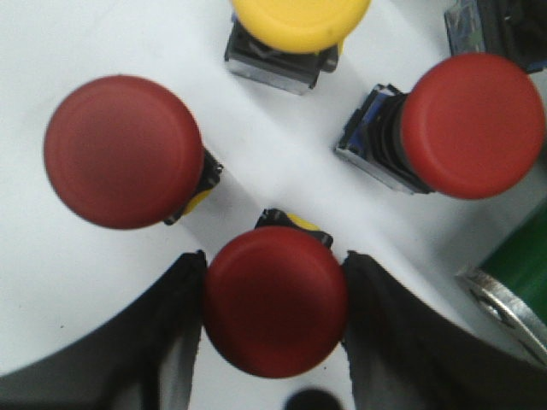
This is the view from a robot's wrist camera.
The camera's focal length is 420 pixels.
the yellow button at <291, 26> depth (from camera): 104mm
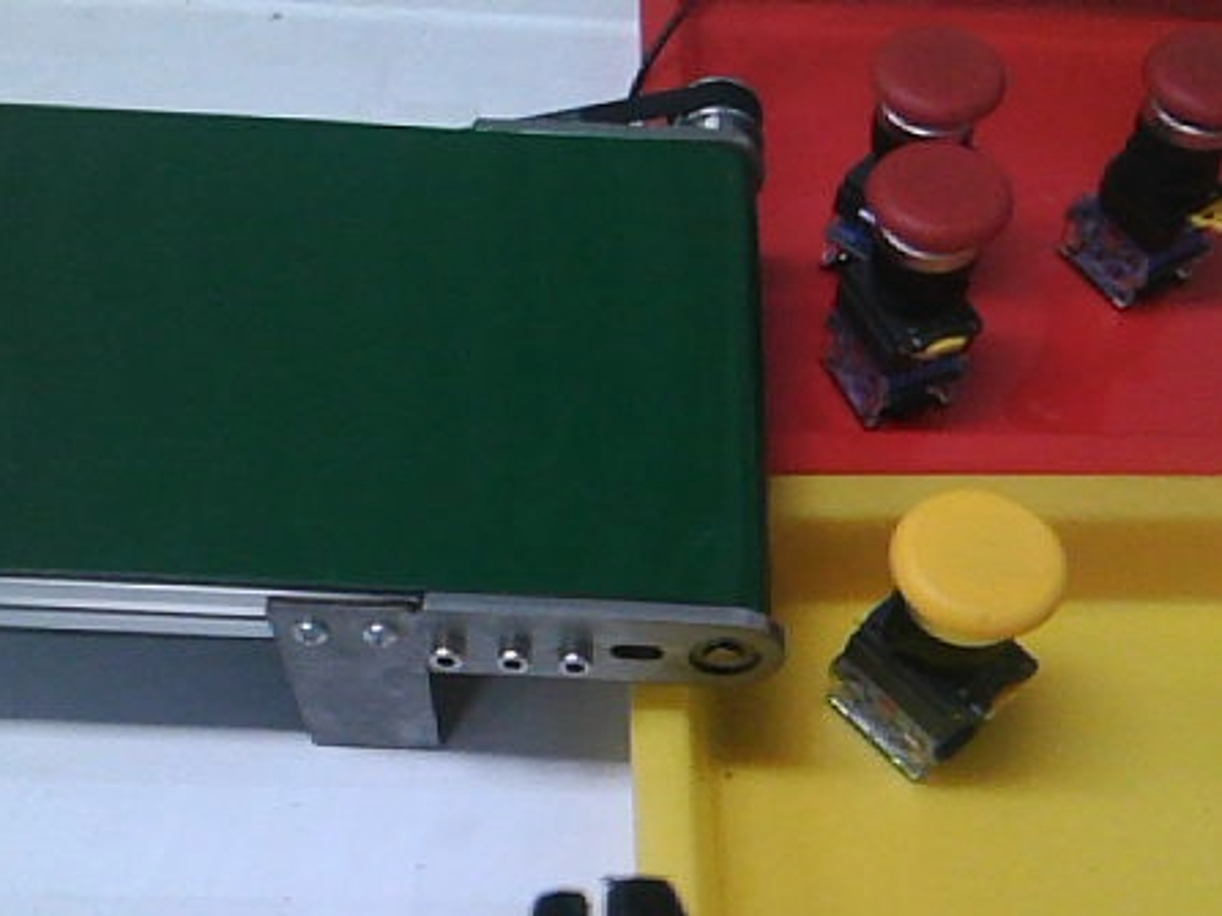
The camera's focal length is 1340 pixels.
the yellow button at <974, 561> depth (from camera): 293mm
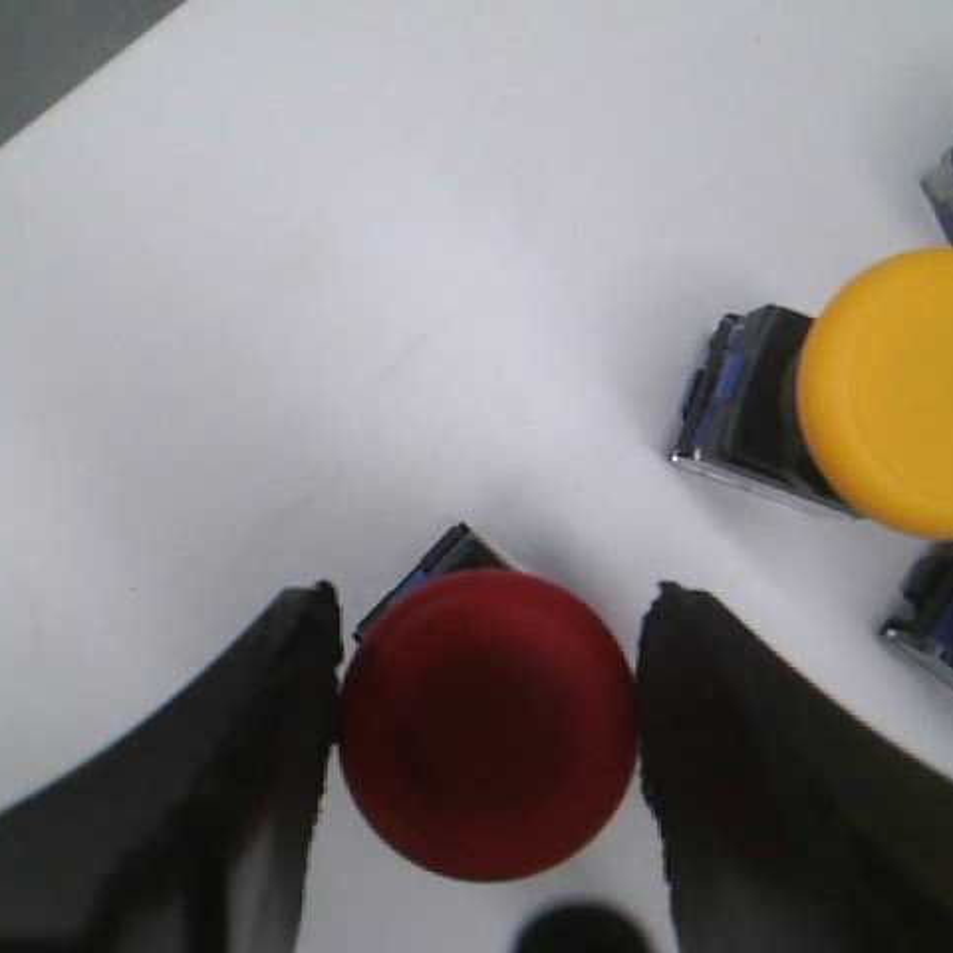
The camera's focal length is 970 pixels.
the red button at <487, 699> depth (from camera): 113mm
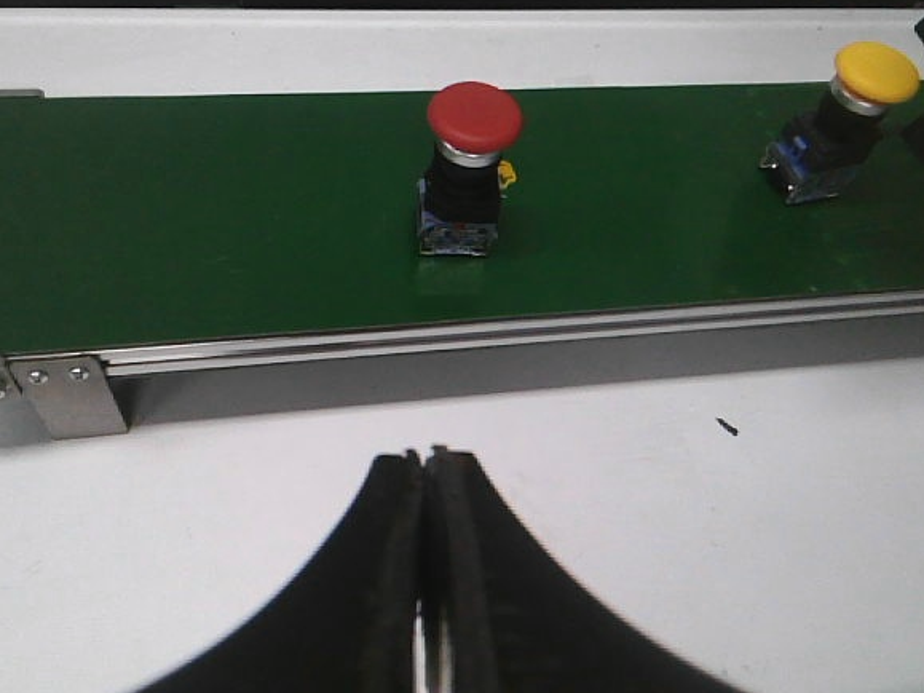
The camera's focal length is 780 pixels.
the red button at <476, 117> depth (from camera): 313mm
